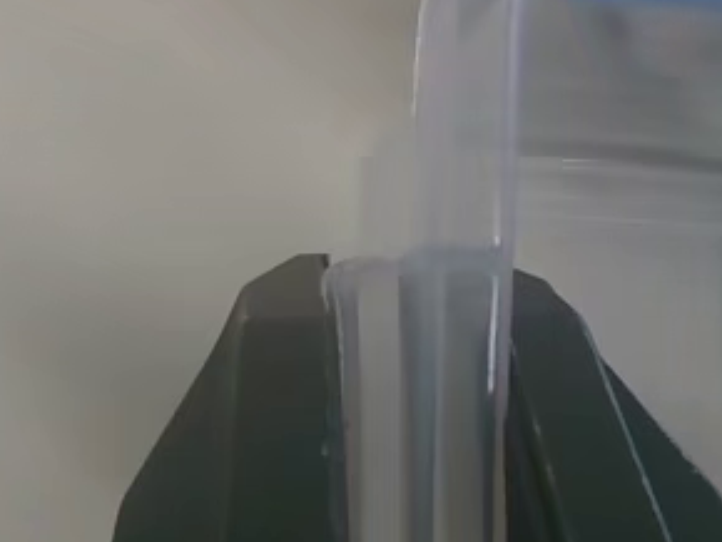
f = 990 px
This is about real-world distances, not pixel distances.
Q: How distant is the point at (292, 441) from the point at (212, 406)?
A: The distance is about 0.008 m.
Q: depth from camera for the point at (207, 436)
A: Looks like 0.071 m.
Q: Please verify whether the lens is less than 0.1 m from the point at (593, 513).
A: yes
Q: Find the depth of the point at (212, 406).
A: Maybe 0.074 m.
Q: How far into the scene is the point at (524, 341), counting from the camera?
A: Roughly 0.072 m.
